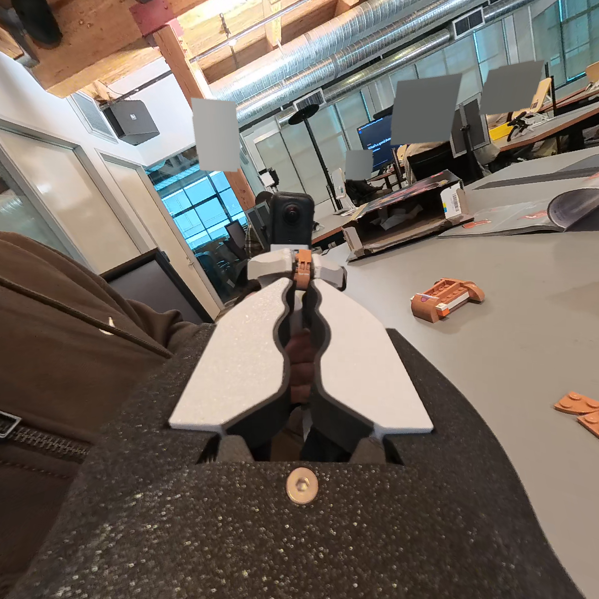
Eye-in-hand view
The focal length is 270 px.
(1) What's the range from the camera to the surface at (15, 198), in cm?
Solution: 196
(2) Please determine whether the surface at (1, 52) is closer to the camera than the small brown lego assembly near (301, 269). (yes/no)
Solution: No
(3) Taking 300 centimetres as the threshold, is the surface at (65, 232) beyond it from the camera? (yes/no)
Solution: No
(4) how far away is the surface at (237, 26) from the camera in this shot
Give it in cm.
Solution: 373
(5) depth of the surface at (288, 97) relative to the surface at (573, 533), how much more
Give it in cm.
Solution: 464
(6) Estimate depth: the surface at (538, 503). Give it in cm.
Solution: 12
